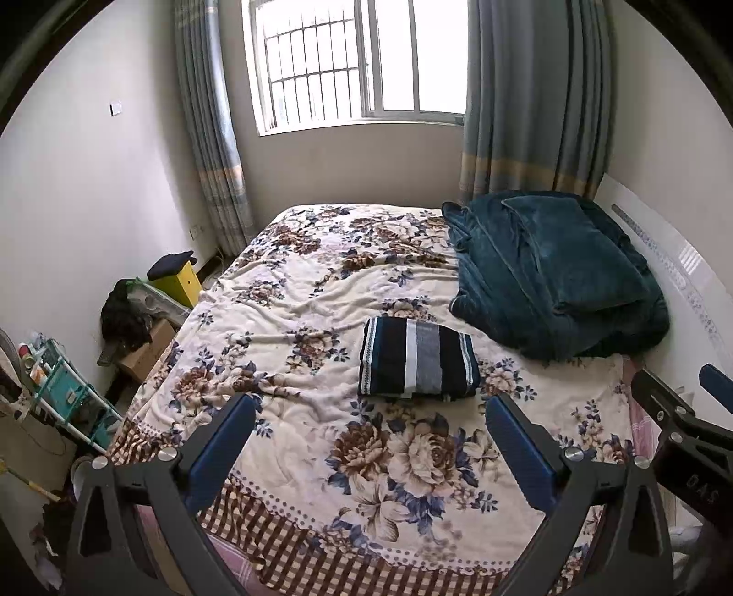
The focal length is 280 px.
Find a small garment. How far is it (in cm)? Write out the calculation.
Location: (408, 359)
Edges: (360, 355), (476, 362)
Apparent span = sqrt((476 - 360)**2 + (362 - 355)**2) = 116 px
Actual span ~ 31.6 cm
Distance = focal length * actual span / apparent span = 280 * 31.6 / 116 = 76.3 cm
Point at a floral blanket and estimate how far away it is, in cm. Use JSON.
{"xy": [347, 493], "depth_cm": 51.6}
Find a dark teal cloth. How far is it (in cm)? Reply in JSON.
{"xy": [553, 280], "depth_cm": 73.4}
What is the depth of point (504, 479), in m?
0.518
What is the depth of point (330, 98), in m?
1.436
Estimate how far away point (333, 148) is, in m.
1.518
